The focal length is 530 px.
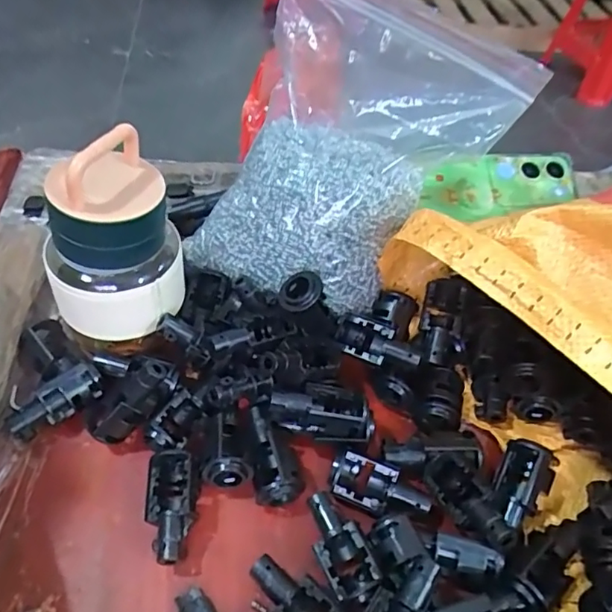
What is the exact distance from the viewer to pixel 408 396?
1.050 ft

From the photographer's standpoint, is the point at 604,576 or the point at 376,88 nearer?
the point at 604,576

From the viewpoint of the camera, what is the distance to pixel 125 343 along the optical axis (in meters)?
0.322

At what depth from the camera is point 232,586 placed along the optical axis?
0.259 m

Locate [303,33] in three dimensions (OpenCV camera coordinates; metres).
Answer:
(-0.002, -0.170, 0.332)

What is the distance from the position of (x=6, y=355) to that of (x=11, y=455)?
61 mm

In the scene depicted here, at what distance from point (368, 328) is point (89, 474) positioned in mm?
183

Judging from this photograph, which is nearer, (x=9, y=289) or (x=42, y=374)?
(x=42, y=374)

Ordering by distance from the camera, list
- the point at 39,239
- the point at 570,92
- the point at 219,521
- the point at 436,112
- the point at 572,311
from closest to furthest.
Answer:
the point at 572,311 → the point at 219,521 → the point at 436,112 → the point at 39,239 → the point at 570,92

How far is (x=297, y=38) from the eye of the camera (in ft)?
1.099

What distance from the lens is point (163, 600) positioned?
0.251m

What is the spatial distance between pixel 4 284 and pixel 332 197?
22.3 cm

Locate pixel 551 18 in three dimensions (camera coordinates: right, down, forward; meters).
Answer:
(1.072, -1.264, 2.393)

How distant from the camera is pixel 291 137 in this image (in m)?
0.351

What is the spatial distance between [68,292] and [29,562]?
137 mm

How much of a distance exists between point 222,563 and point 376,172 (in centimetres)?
23.3

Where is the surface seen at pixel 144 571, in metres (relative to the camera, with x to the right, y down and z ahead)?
(-0.080, 0.131, 0.259)

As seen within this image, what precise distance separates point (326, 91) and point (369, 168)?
0.067m

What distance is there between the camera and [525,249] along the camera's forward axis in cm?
26.7

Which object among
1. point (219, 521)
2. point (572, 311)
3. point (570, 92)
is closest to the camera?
point (572, 311)

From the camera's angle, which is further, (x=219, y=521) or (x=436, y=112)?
(x=436, y=112)

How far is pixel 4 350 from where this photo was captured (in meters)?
0.314

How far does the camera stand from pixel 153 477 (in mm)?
278
